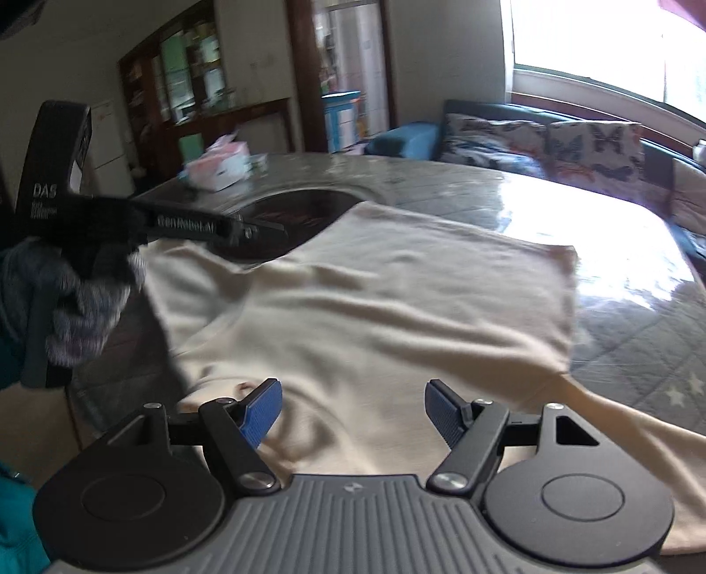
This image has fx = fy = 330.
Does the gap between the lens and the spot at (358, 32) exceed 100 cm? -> yes
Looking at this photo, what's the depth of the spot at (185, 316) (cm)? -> 28 cm.
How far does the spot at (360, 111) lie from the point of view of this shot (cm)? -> The spot at (360, 111) sits about 376 cm away.
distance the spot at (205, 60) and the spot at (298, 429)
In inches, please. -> Roughly 146 in.
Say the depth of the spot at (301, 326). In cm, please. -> Depth: 25 cm.
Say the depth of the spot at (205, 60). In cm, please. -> Maybe 239 cm.
